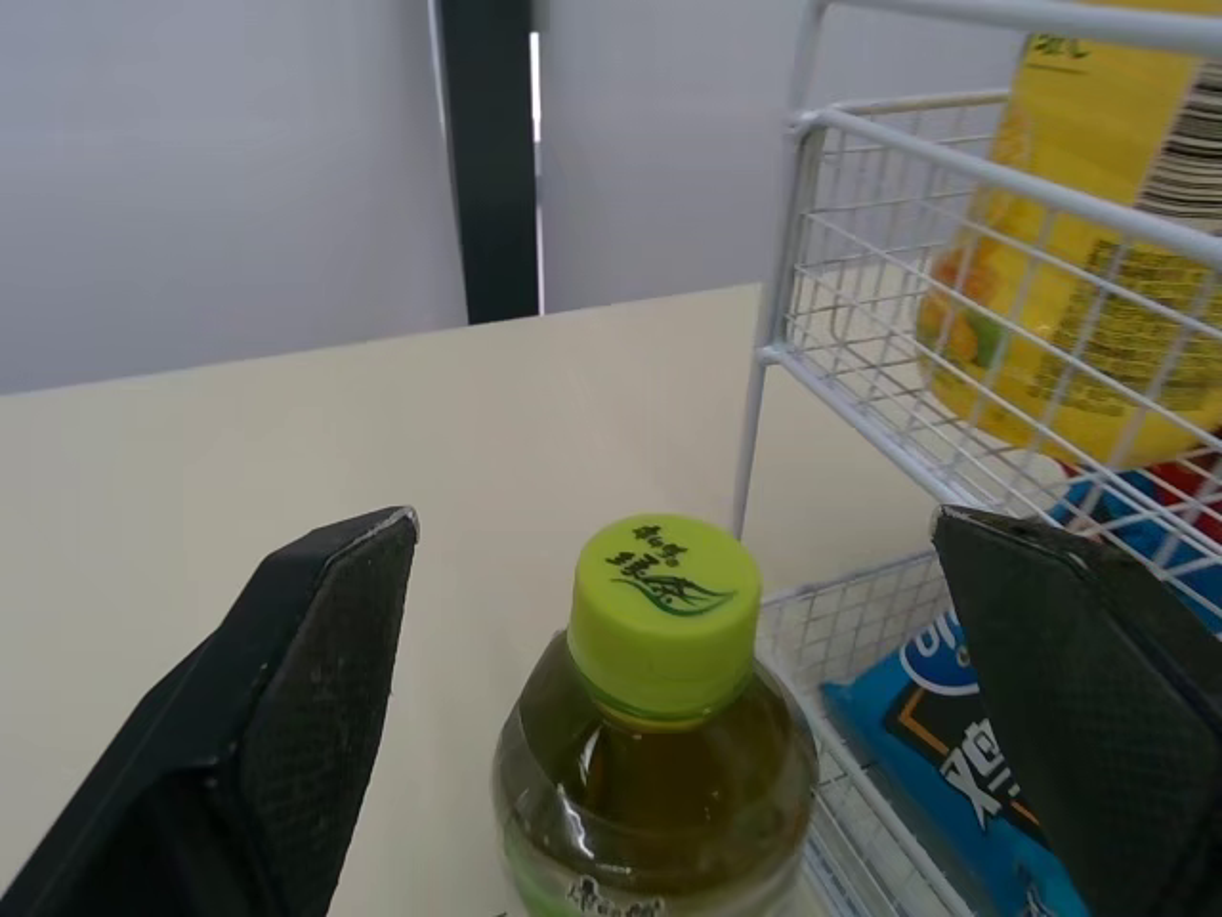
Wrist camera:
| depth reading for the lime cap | 10.8 cm |
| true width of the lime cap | 2.7 cm |
